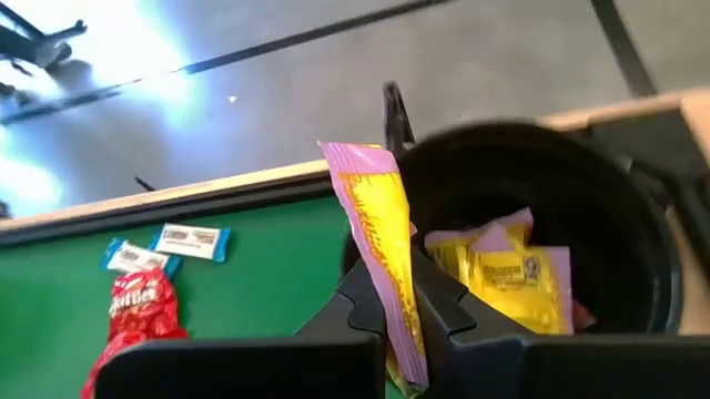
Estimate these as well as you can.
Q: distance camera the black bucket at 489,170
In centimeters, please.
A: around 23.0 centimeters
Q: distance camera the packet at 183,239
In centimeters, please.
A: around 36.0 centimeters
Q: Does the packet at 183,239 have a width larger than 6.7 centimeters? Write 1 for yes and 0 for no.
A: 0
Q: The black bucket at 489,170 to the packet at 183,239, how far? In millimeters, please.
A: around 298 millimeters
